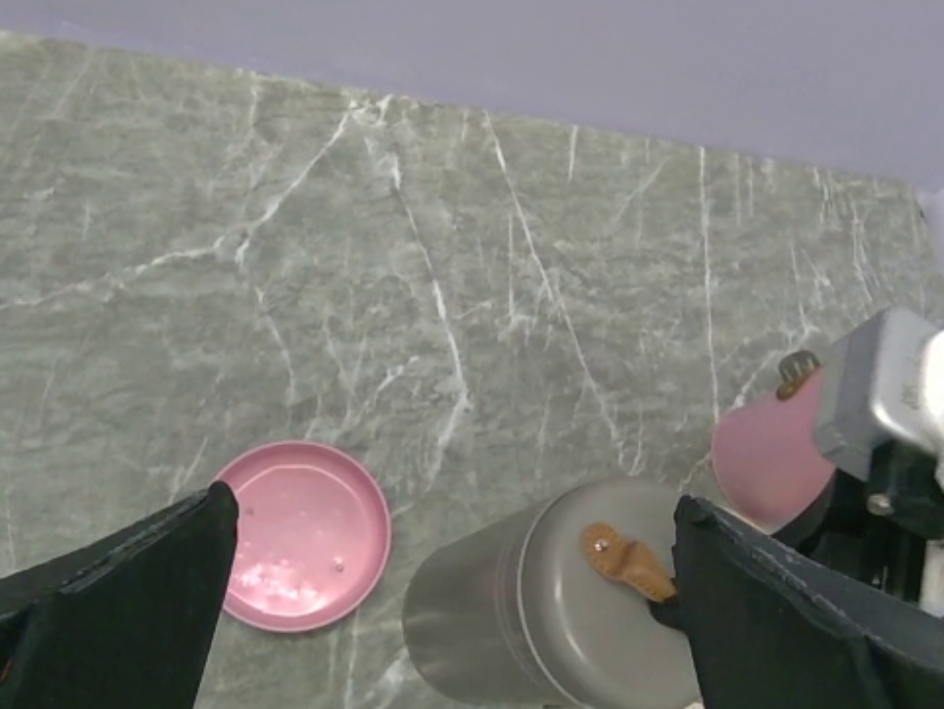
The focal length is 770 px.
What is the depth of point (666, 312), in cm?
66.7
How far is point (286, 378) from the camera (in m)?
0.503
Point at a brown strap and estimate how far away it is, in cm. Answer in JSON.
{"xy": [623, 561], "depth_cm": 32.7}
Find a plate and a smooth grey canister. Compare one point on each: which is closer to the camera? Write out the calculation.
Plate: at (314, 516), depth ≈ 47.1 cm
Smooth grey canister: at (514, 619), depth ≈ 35.2 cm
Depths: 35.2 < 47.1
Closer to the camera: smooth grey canister
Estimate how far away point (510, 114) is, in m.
0.664
